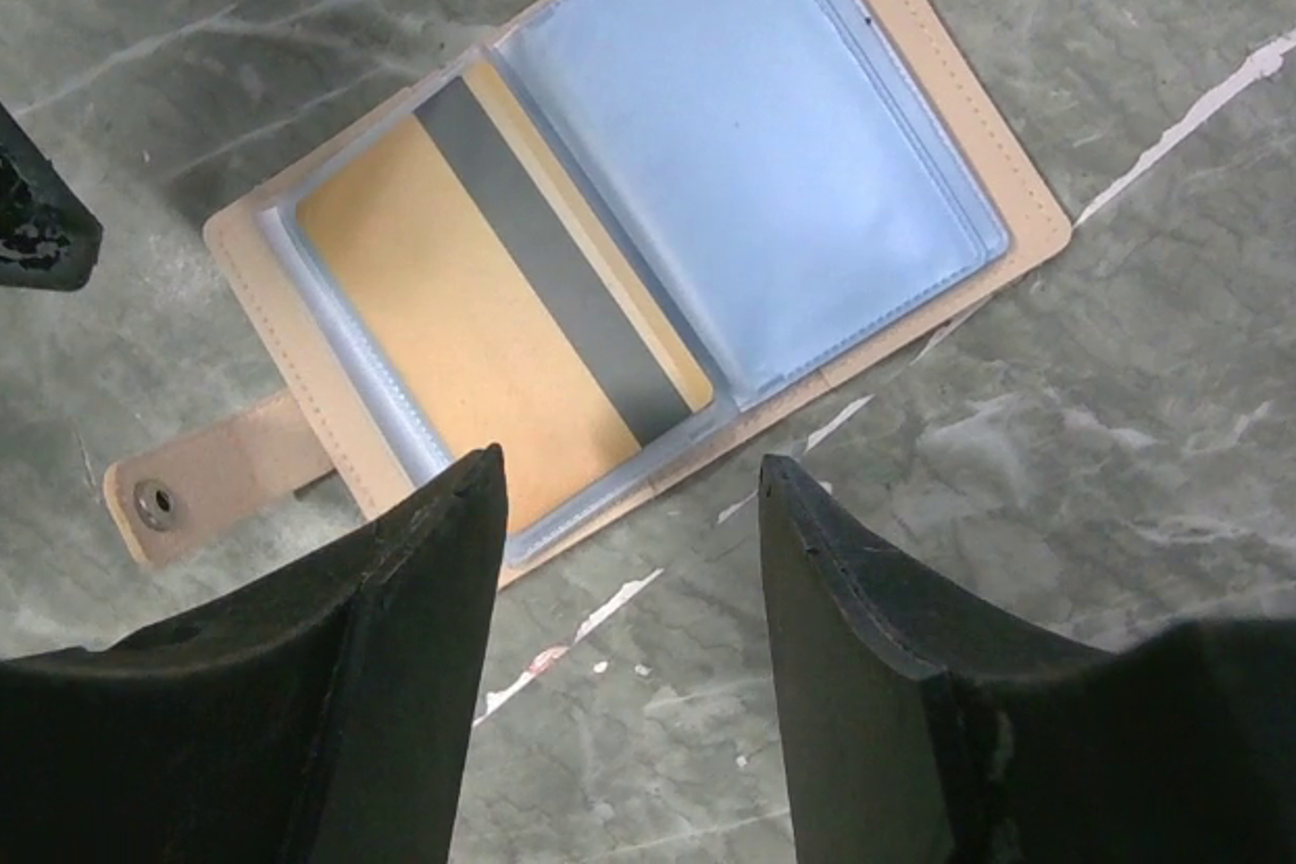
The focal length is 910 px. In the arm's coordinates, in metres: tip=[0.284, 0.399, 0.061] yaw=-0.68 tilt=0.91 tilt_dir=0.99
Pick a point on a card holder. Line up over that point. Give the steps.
Card holder: at (703, 188)
Going straight down, the gripper lands at: (659, 458)
Gap right in the image: about 0.009 m
Gap up in the image: about 0.055 m
Image right, in the arm's axes = (cos(yaw), sin(yaw)) = (cos(-0.68), sin(-0.68)) = (0.778, -0.629)
Image up, in the arm's axes = (-sin(yaw), cos(yaw)) = (0.629, 0.778)
Move = gap right * image right + gap up * image up = 0.009 * (0.778, -0.629) + 0.055 * (0.629, 0.778) = (0.042, 0.037) m
New position = tip + move = (0.284, 0.399) + (0.042, 0.037) = (0.326, 0.436) m
Length of the move = sqrt(0.042^2 + 0.037^2) = 0.056 m
Lined up before moving (within 0.02 m)? 0.056 >= 0.02, so no
